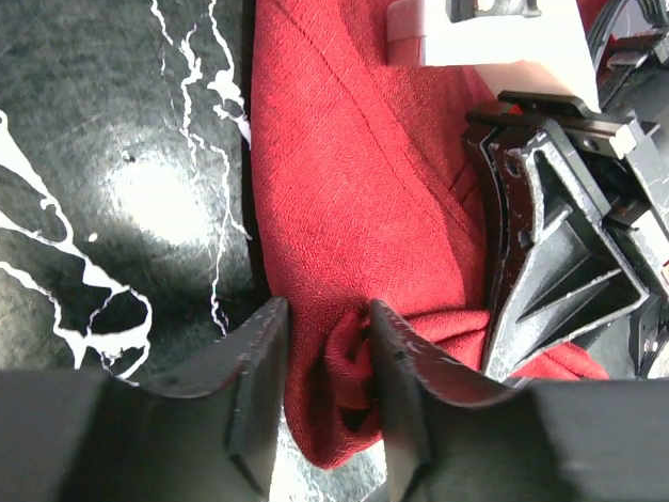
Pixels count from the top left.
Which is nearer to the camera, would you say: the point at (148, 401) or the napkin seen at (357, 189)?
the point at (148, 401)
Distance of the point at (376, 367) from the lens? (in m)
0.130 m
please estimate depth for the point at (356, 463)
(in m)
0.196 m
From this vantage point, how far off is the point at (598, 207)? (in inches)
6.3 in
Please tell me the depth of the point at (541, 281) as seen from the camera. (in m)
0.187 m
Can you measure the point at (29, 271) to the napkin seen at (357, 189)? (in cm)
10.9 cm
